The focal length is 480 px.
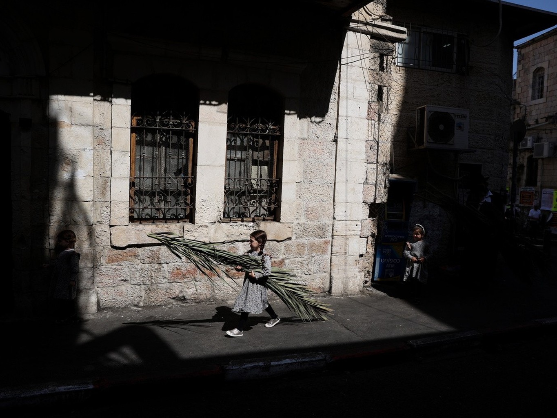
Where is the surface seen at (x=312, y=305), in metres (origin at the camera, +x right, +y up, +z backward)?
(0.45, -1.26, -6.28)

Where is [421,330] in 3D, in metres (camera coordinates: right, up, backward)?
(1.87, -1.58, -6.20)

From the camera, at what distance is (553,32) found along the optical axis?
21.0 meters

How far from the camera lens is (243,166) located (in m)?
7.31

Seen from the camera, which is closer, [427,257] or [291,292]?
[291,292]

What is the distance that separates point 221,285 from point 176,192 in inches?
60.7

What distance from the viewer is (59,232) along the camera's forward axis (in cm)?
610

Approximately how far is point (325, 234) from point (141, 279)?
2913 millimetres

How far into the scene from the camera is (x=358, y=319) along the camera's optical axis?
6.60 metres

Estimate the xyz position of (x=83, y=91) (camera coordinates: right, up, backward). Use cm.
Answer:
(-247, 148, -613)

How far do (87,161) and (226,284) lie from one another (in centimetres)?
261

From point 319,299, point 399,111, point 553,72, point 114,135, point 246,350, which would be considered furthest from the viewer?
point 553,72

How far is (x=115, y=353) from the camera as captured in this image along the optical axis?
508cm

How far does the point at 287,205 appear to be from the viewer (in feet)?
24.3

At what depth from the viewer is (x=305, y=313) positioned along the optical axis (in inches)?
243

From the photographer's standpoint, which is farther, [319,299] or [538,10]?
[538,10]

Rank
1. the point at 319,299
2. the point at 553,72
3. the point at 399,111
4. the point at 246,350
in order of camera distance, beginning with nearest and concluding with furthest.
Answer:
the point at 246,350 → the point at 319,299 → the point at 399,111 → the point at 553,72

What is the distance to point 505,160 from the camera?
1134cm

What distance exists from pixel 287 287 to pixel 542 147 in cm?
1924

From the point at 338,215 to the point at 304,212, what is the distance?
58 centimetres

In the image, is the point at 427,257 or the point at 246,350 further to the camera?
the point at 427,257

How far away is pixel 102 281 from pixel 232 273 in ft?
6.07

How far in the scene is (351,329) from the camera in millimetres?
6173
